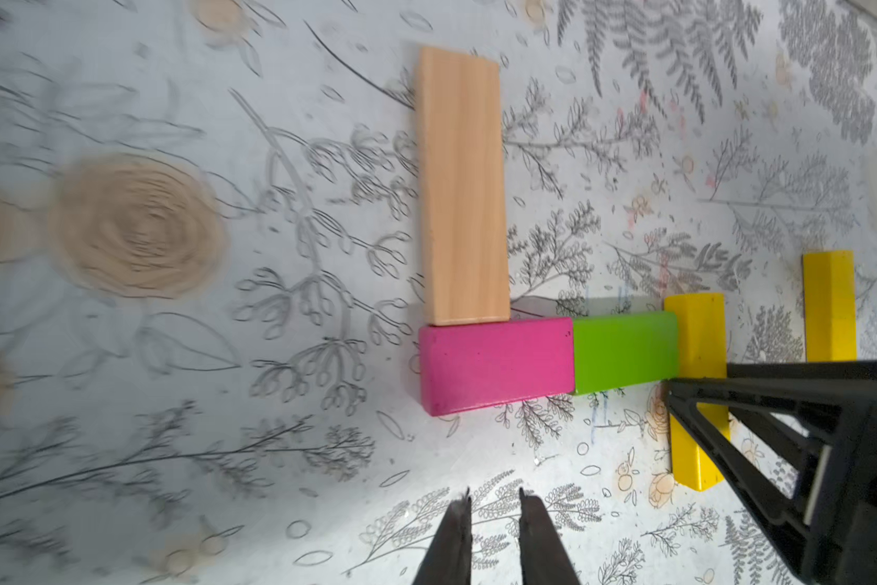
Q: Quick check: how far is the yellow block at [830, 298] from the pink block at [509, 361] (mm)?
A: About 228 millimetres, straight-line.
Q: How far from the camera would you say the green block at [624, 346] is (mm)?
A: Somewhere near 155 millimetres.
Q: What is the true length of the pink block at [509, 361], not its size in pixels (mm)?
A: I'd guess 61 millimetres.
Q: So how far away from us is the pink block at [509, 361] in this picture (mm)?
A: Close to 131 millimetres.
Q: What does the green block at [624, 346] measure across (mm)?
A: About 29 millimetres.
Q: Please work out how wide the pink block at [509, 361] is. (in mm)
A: Somewhere near 28 millimetres.
